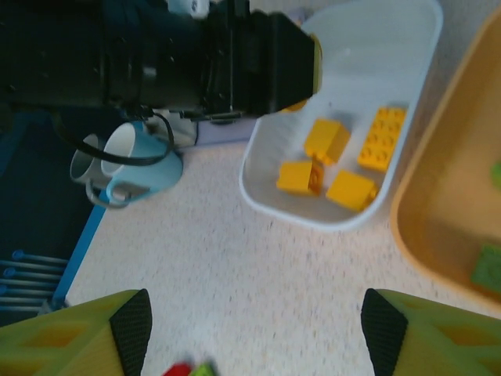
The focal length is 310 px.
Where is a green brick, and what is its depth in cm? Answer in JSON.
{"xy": [486, 276], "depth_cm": 23.2}
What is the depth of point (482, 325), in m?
0.066
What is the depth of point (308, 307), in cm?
31.8
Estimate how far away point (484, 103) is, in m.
0.275
